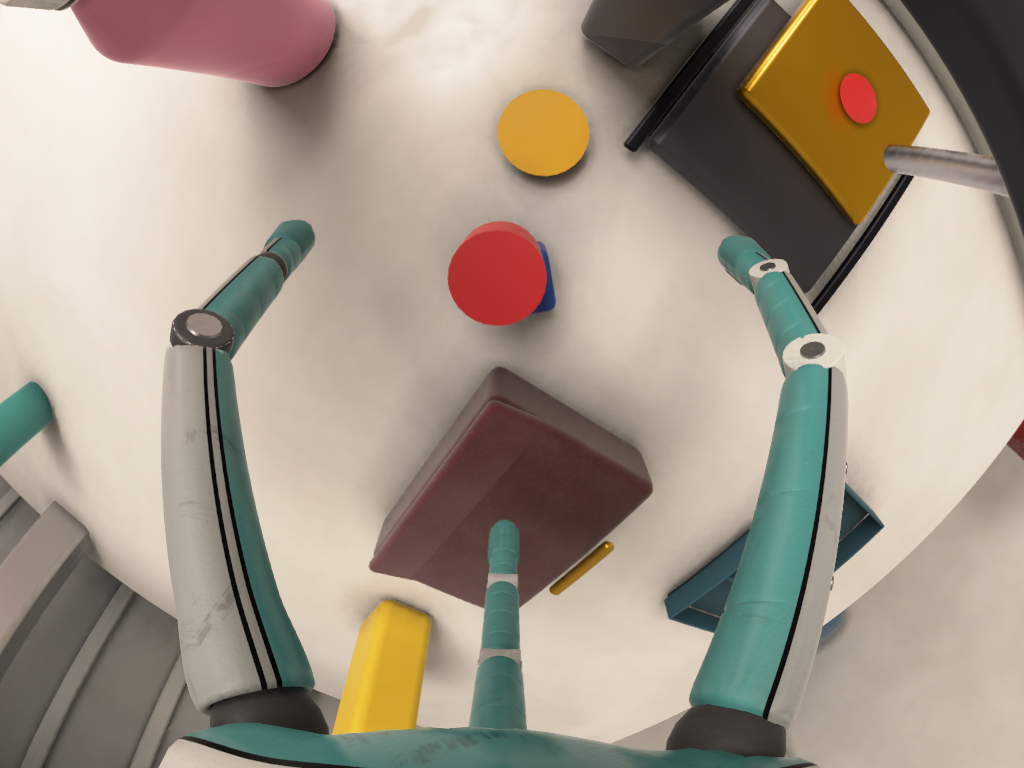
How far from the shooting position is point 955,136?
0.189m

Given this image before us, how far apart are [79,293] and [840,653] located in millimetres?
2321

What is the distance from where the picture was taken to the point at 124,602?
50.2 cm

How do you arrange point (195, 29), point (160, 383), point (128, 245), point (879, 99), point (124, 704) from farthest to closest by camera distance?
point (124, 704) > point (160, 383) > point (128, 245) > point (879, 99) > point (195, 29)

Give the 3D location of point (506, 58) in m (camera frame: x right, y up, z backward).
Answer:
(-0.003, 0.180, -0.203)

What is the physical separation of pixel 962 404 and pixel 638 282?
1.336 feet

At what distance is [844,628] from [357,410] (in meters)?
2.055

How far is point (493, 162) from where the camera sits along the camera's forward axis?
0.232m

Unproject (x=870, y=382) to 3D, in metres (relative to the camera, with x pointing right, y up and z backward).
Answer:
(0.300, 0.001, -0.292)

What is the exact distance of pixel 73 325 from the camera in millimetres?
275

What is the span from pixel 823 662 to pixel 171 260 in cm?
224.8

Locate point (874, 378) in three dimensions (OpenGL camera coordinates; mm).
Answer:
(304, 5, -290)

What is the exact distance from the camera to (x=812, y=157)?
0.650 feet

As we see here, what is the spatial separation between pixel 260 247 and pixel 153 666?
0.735 m

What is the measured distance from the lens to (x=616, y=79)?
20.7cm

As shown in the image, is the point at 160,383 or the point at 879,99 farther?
the point at 160,383

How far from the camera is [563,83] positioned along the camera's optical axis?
209 millimetres

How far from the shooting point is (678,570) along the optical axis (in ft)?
1.276

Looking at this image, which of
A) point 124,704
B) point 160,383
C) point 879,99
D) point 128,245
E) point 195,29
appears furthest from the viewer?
point 124,704

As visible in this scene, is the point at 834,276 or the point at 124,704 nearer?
the point at 834,276

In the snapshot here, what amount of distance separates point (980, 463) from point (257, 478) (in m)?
0.823

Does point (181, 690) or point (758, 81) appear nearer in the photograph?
point (758, 81)

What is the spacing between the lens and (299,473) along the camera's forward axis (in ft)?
1.111
